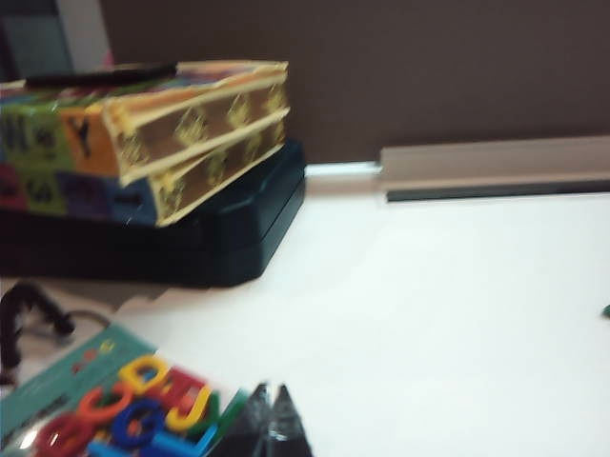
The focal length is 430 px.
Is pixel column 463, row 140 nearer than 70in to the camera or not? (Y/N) Y
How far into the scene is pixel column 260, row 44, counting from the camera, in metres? It's roughly 0.671m from the lens.
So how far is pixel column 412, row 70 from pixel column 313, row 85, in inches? Just about 6.1in.
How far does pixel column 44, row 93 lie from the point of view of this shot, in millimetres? I'd say 442mm.
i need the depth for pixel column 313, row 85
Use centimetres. Its depth is about 69.5cm.
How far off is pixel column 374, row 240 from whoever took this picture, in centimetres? 52.8cm.
